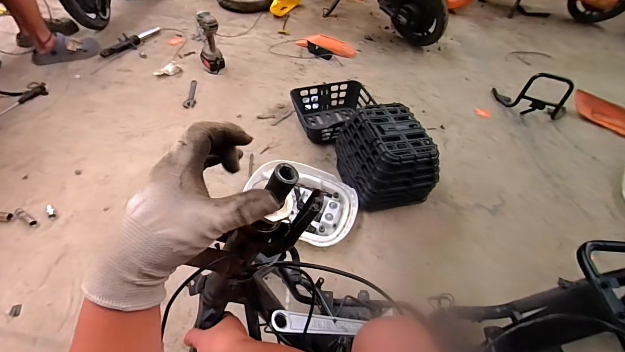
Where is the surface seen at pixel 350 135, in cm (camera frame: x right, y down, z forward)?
(13.9, -14.6, 110.1)

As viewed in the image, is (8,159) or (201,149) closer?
(201,149)

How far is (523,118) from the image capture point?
1.58m

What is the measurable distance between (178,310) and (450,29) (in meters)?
2.60

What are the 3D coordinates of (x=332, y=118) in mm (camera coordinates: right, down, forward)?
(93, -261, 1409)

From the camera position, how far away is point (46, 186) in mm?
1076

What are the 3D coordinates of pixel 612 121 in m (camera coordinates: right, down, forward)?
(1.422, -0.258, 1.447)

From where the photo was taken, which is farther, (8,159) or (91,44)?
(91,44)

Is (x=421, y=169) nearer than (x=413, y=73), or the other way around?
(x=421, y=169)

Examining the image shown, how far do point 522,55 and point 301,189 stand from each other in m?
1.82

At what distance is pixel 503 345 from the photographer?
0.69 meters

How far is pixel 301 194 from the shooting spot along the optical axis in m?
1.10

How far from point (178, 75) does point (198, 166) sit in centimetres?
154.9

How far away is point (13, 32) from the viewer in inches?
67.78

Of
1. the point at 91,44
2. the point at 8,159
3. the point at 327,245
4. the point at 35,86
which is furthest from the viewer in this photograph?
the point at 91,44

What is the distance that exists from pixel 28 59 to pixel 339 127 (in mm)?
1691

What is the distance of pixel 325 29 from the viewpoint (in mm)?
2057

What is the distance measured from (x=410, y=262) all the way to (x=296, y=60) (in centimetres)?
131.2

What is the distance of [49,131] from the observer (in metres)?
1.27

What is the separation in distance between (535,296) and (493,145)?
81.2cm

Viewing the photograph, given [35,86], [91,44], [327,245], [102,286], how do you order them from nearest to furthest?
[102,286] < [327,245] < [35,86] < [91,44]

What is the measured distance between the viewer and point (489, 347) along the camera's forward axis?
2.363 feet

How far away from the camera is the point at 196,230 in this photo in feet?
0.76
